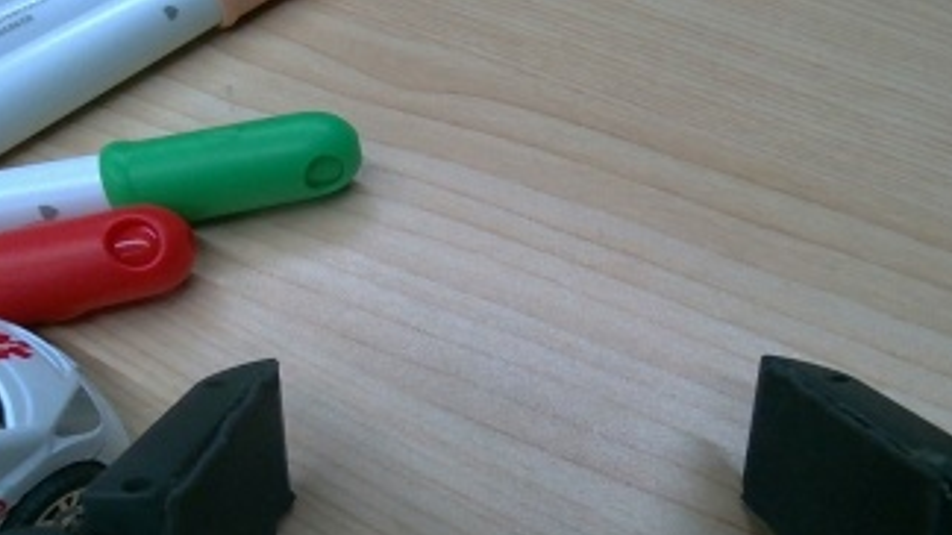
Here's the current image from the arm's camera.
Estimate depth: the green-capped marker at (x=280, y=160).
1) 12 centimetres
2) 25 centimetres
1) 12 centimetres
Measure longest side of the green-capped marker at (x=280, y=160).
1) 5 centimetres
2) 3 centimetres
1) 5 centimetres
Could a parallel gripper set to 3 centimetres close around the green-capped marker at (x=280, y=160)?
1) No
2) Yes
2) Yes
